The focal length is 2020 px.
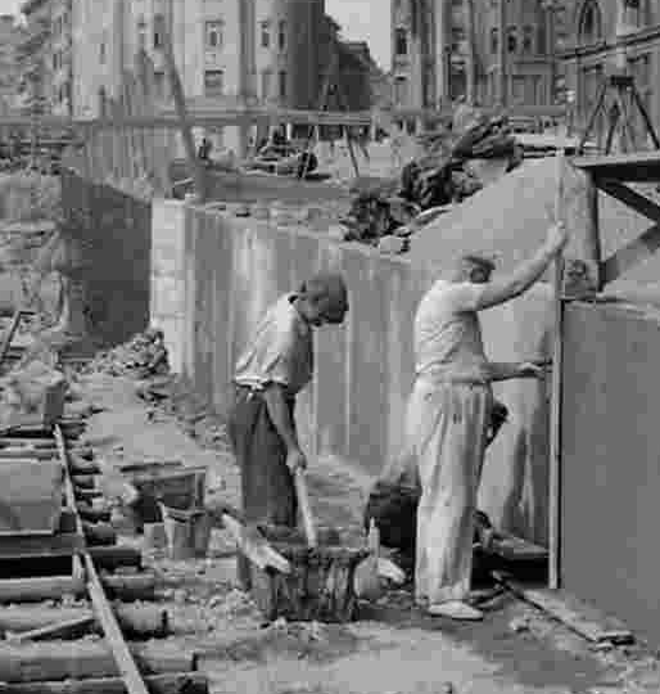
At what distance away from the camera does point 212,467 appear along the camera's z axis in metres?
17.2

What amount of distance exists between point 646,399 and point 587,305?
37.8 inches

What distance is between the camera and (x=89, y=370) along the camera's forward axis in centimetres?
2708

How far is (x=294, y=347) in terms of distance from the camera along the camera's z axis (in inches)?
429

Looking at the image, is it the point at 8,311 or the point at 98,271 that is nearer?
the point at 98,271

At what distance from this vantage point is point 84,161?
46.1 meters

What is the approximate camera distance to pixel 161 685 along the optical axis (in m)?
8.48

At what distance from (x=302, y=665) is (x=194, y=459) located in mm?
8638

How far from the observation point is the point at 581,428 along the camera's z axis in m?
10.4

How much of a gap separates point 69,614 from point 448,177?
1040 centimetres

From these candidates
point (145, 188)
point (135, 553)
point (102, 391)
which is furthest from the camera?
point (145, 188)

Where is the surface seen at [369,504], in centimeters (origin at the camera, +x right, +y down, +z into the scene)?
(22, 88, 1140)

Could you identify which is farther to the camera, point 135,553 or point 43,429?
point 43,429

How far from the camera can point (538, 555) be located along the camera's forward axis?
11.0m

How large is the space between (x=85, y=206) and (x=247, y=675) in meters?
32.8

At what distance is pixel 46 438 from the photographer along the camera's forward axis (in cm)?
1827

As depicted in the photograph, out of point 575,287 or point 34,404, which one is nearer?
point 575,287

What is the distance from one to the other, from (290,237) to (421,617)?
27.5ft

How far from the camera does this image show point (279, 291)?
62.1 feet

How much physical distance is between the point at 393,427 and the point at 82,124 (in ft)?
87.3

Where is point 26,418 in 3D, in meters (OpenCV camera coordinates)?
(-2.89, 0.68, 19.20)

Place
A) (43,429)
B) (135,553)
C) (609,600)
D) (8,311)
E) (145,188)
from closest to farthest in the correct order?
(609,600) → (135,553) → (43,429) → (145,188) → (8,311)

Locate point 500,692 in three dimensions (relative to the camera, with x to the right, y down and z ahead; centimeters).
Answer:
(74, 150, 891)
